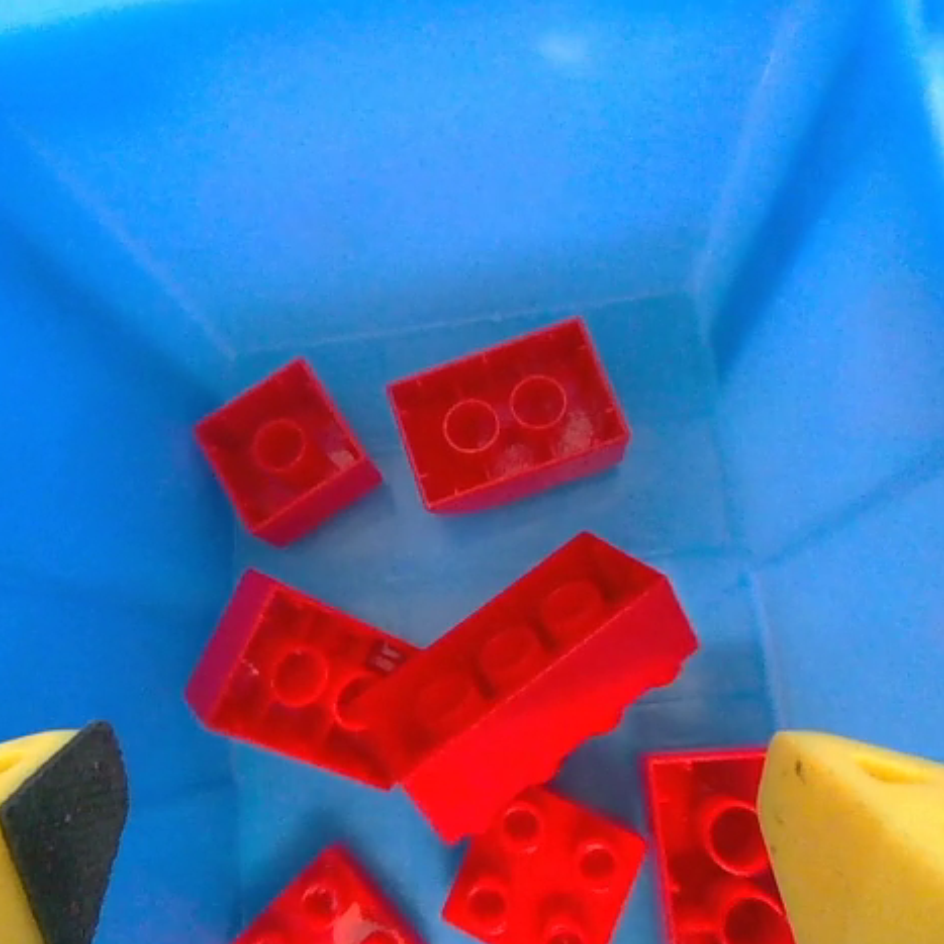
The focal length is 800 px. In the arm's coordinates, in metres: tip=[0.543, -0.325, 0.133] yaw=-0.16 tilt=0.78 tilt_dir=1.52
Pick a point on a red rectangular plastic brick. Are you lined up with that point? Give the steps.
Red rectangular plastic brick: at (510, 421)
Going straight down, the gripper lands at: (435, 776)
Gap right in the picture ≈ 0.010 m
Gap up in the picture ≈ 0.071 m
Picture right, in the arm's axes = (cos(yaw), sin(yaw)) = (cos(-0.16), sin(-0.16)) = (0.987, -0.159)
Picture up, in the arm's axes = (-sin(yaw), cos(yaw)) = (0.159, 0.987)
Move = gap right × picture right + gap up × picture up = 0.010 × (0.987, -0.159) + 0.071 × (0.159, 0.987) = (0.021, 0.068) m
New position = tip + move = (0.543, -0.325) + (0.021, 0.068) = (0.564, -0.257) m
Length of the move = √(0.021² + 0.068²) = 0.071 m
Lined up (within 0.02 m)? 0.071 ≥ 0.02, so no
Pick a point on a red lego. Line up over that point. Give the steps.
Red lego: at (290, 465)
Going straight down, the gripper lands at: (435, 776)
Gap right in the picture ≈ -0.041 m
Gap up in the picture ≈ 0.065 m
Picture right, in the arm's axes = (cos(yaw), sin(yaw)) = (cos(-0.16), sin(-0.16)) = (0.987, -0.159)
Picture up, in the arm's axes = (-sin(yaw), cos(yaw)) = (0.159, 0.987)
Move = gap right × picture right + gap up × picture up = -0.041 × (0.987, -0.159) + 0.065 × (0.159, 0.987) = (-0.030, 0.071) m
New position = tip + move = (0.543, -0.325) + (-0.030, 0.071) = (0.513, -0.254) m
Length of the move = √((-0.030)² + 0.071²) = 0.077 m
Lined up before the move (within 0.02 m)? 0.077 ≥ 0.02, so no
